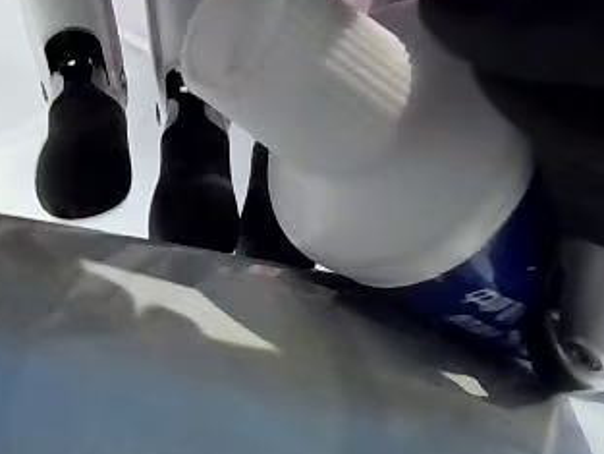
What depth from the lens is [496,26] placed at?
0.059 m

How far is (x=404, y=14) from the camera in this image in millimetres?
70

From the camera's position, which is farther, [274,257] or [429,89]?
[274,257]

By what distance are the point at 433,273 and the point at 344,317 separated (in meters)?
0.016

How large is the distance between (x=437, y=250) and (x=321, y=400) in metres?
0.024

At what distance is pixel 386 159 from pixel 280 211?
0.066 ft

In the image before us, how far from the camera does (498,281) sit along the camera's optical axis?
0.081 metres

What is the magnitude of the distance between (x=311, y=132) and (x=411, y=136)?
0.041 ft

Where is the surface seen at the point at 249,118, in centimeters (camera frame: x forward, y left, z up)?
(7.4, 0.7, 1.4)

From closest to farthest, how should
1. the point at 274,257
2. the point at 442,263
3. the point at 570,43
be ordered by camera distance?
the point at 570,43
the point at 442,263
the point at 274,257

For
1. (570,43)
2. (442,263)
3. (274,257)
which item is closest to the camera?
(570,43)

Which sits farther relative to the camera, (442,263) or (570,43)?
(442,263)

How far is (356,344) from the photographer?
84 mm

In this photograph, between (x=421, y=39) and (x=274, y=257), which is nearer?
(x=421, y=39)

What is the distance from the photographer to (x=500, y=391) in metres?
0.090

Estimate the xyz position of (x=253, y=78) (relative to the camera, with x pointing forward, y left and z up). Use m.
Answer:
(0.069, 0.006, 0.018)

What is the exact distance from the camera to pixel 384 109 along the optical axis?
69mm

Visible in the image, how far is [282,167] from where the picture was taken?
81mm

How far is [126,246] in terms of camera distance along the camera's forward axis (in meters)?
0.085

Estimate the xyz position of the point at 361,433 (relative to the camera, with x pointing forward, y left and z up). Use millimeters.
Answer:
(73, -7, -25)

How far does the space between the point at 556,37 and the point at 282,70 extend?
0.030 m

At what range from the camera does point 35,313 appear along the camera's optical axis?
7.1cm
